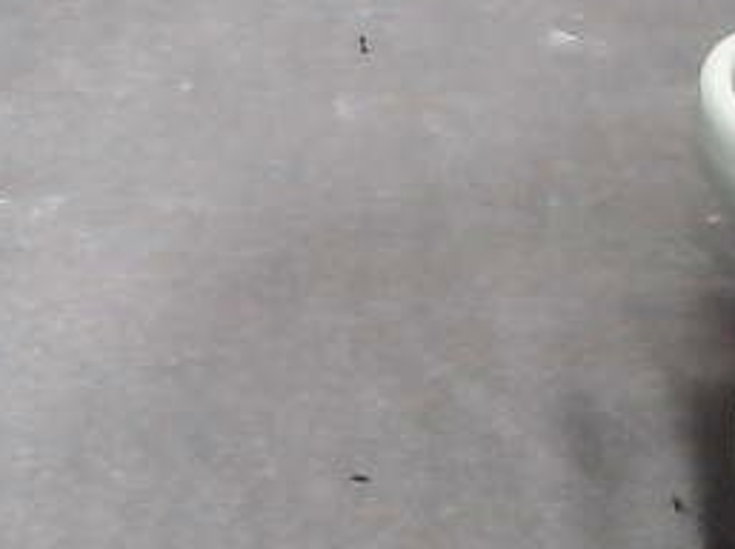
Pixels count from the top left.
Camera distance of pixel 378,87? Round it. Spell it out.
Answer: Forty-seven centimetres.
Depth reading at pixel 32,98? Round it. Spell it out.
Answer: Forty-five centimetres.
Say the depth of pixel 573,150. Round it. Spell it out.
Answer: Forty-four centimetres.
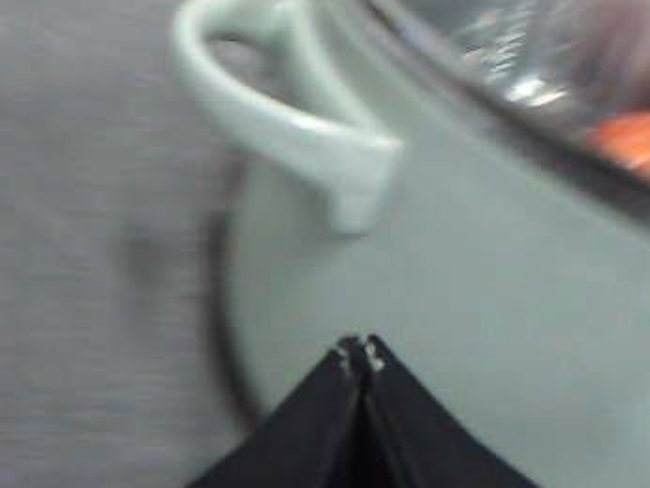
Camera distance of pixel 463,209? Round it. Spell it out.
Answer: Sixteen centimetres.
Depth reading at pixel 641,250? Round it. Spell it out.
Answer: Fifteen centimetres.
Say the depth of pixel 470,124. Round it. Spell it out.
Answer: Sixteen centimetres.
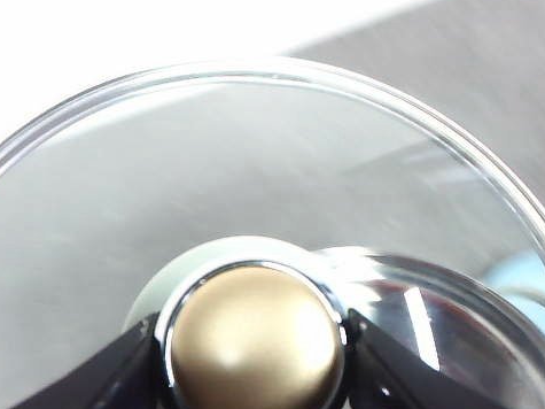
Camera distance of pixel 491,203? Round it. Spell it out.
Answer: Fifty-nine centimetres.
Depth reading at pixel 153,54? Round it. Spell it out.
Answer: Seventy-four centimetres.
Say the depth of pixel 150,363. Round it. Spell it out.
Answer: Eleven centimetres.
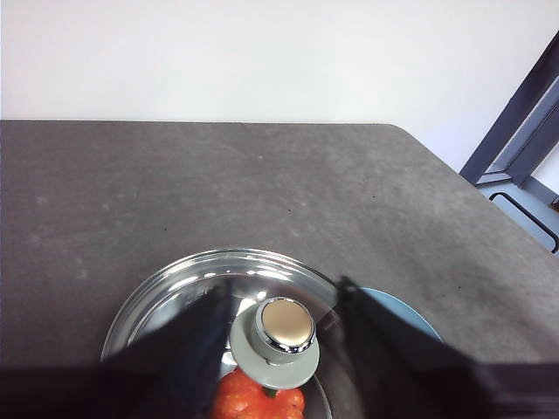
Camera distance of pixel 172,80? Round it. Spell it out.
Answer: Seventy-six centimetres.
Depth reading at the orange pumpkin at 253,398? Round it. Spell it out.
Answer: Thirty-two centimetres.
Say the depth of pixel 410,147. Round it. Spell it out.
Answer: One hundred thirteen centimetres.
